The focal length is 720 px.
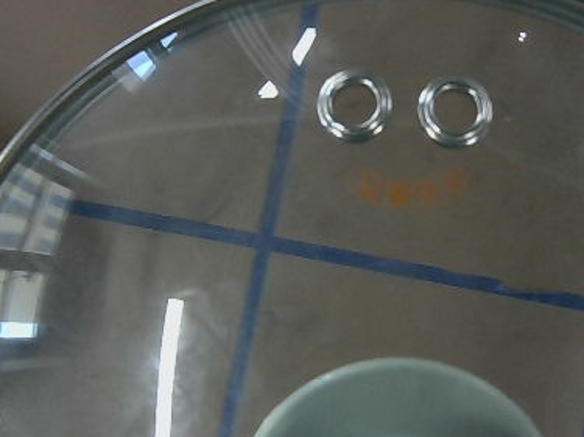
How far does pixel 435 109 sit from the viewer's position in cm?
22.2

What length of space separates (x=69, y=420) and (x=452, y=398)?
0.125 m

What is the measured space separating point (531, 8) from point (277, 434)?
5.36 inches

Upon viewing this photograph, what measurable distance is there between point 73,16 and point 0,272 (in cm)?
28.9

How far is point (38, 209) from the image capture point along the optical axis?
206mm

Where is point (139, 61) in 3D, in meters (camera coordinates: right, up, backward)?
(-0.042, 0.043, -0.202)

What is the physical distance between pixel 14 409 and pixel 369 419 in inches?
4.58

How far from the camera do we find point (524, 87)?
0.213 m

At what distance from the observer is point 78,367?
22.4 cm

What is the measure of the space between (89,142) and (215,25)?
4.8 cm

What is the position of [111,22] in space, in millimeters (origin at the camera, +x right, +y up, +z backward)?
(-110, 121, -451)

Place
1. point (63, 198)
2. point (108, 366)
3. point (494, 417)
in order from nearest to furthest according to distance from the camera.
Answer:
point (494, 417)
point (63, 198)
point (108, 366)

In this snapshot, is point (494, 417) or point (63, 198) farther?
point (63, 198)

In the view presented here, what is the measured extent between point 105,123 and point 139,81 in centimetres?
1.5

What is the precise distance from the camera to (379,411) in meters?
0.149

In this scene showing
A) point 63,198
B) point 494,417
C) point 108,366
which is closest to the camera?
point 494,417

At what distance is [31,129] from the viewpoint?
19.8 cm

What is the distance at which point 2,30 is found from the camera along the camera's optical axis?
1.498 feet

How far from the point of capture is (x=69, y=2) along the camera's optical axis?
0.452 m

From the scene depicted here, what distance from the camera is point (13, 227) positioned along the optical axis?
203 millimetres

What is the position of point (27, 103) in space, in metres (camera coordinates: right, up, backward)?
(-0.164, 0.072, -0.461)

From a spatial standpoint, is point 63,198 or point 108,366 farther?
point 108,366

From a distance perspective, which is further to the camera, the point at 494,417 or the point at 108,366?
the point at 108,366
